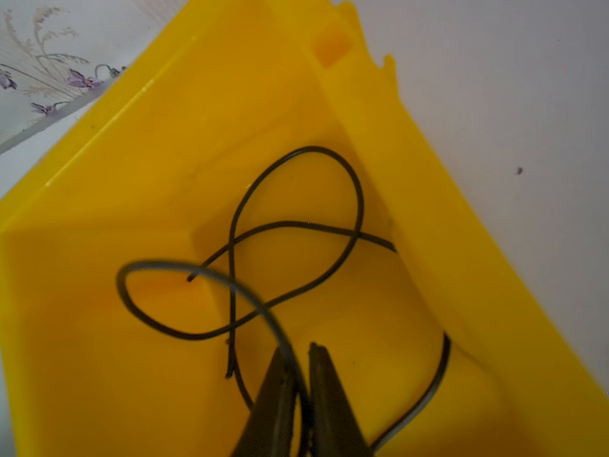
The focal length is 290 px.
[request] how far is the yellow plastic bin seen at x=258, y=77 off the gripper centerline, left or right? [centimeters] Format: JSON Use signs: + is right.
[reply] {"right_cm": -1.1}
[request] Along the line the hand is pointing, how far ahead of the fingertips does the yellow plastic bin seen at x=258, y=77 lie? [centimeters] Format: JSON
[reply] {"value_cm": 2.6}
